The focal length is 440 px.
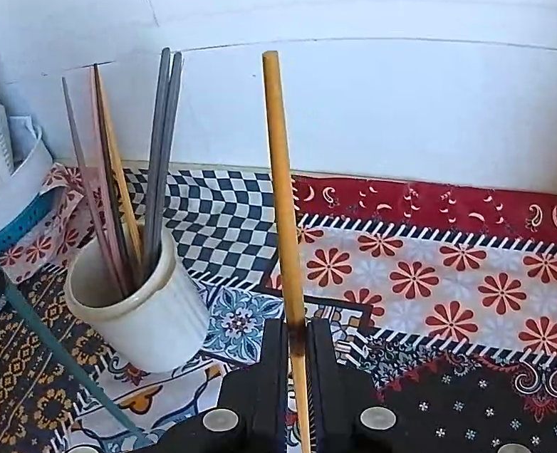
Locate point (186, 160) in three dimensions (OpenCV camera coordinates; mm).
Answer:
(-99, -71, 462)

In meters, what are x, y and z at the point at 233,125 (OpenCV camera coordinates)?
(-0.042, -0.094, 0.401)

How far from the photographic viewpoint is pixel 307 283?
370 mm

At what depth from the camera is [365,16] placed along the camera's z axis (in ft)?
0.907

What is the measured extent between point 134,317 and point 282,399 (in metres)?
0.218

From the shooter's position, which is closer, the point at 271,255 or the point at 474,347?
the point at 474,347

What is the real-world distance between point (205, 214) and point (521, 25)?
0.350 m

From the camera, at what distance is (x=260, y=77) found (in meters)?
0.350

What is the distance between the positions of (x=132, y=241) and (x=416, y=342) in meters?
0.227

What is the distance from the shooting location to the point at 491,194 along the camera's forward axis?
330 millimetres

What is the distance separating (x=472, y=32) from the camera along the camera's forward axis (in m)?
0.253

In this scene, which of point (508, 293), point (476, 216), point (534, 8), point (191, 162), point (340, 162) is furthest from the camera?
point (191, 162)

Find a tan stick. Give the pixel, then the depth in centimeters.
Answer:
(283,196), 13.0 centimeters

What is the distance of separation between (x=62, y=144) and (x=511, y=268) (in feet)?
1.791

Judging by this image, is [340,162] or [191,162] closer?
[340,162]

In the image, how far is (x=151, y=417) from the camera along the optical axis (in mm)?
311

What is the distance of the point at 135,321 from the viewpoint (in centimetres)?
28.4

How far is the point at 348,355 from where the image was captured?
1.027 feet
